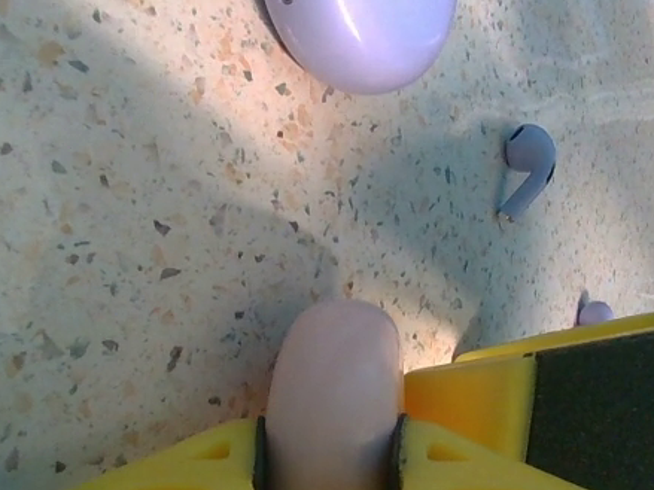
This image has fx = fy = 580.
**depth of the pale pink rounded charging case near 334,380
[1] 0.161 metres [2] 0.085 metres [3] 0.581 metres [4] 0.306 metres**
[2]

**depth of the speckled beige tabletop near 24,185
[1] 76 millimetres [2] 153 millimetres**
[1]

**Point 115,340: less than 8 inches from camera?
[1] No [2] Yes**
[2]

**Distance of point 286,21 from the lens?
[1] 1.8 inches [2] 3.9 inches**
[2]

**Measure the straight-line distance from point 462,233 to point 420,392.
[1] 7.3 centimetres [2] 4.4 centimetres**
[1]

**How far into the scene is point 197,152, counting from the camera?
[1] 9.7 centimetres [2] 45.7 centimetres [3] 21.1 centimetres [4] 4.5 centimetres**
[1]

